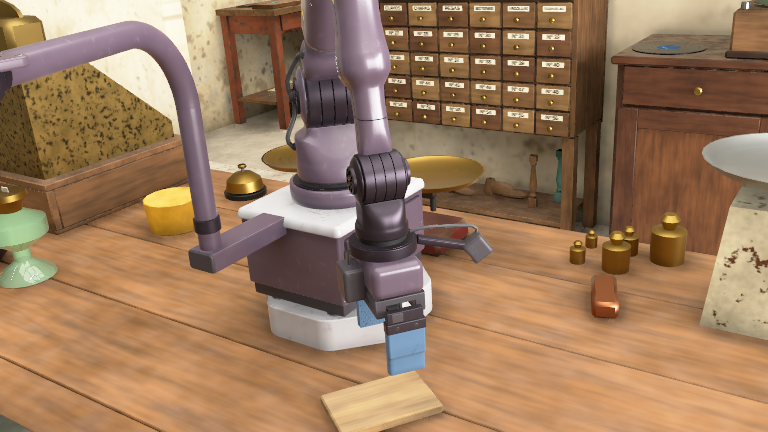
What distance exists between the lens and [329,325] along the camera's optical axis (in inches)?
37.26

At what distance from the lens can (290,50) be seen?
236.20 inches

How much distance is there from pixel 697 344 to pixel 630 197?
185.4 centimetres

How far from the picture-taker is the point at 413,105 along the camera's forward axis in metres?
3.27

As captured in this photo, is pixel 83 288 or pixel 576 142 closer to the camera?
pixel 83 288

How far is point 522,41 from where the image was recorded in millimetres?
2884

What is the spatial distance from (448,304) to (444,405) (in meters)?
0.24

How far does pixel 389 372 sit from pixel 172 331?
16.60 inches

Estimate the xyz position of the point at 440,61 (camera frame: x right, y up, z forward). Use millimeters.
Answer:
(239, 654, 3117)

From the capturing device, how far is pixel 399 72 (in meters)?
3.25

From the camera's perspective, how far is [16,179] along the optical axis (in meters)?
1.42

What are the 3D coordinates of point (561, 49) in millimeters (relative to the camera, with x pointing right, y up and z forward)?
(677, 635, 2808)

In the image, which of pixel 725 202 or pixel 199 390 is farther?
pixel 725 202

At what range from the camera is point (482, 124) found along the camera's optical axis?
3.08 meters

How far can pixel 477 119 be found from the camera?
311.4 cm

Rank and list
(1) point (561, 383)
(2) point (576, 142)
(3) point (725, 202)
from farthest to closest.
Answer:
(2) point (576, 142), (3) point (725, 202), (1) point (561, 383)

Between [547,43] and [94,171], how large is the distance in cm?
191.6

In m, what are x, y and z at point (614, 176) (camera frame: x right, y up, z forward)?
(0.852, 0.146, 2.720)

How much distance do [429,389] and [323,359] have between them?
16.2 cm

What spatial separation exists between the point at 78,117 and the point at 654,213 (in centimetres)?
201.0

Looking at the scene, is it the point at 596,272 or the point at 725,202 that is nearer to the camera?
the point at 596,272

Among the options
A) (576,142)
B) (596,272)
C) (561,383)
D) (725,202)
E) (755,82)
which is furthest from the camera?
(576,142)

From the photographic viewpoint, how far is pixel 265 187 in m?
1.56
